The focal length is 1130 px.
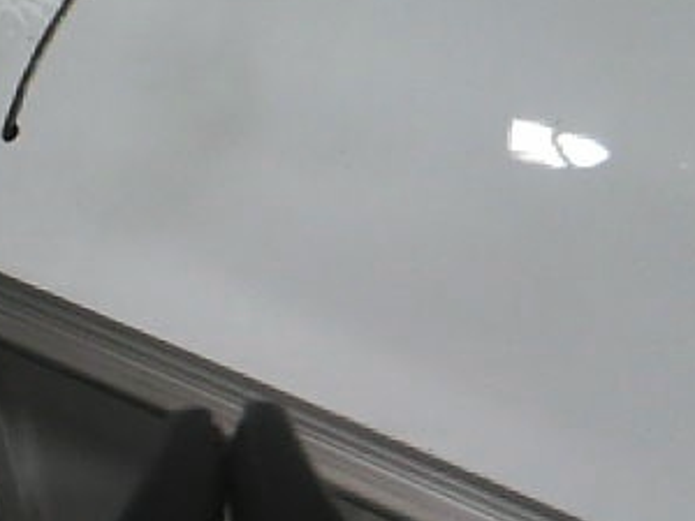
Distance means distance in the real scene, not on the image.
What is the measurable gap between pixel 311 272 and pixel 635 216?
0.082 m

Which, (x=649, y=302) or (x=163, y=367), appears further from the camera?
(x=163, y=367)

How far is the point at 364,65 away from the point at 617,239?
0.243ft

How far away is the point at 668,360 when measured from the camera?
27.9 centimetres

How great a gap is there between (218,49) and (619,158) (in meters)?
0.105

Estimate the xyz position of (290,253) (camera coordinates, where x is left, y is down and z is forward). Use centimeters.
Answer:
(1.5, -0.2, 30.0)

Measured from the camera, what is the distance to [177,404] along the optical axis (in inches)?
12.29

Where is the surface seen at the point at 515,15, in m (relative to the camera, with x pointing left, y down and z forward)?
(-0.040, -0.059, 0.274)

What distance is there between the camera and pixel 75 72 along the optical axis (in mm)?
308

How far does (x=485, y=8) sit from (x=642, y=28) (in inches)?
1.42

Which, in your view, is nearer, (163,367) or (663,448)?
(663,448)

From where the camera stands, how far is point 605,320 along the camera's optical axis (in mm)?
281

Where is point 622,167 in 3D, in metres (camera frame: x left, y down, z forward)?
(-0.064, -0.022, 0.274)

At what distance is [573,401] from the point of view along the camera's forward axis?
0.287 metres

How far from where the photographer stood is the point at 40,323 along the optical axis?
32.1cm

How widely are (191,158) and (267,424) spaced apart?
202 millimetres

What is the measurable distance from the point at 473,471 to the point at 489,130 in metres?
0.086

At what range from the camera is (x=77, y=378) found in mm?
318

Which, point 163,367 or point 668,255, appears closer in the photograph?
point 668,255

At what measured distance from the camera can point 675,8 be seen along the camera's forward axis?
0.868 ft

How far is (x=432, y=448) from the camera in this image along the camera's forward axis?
0.299 metres
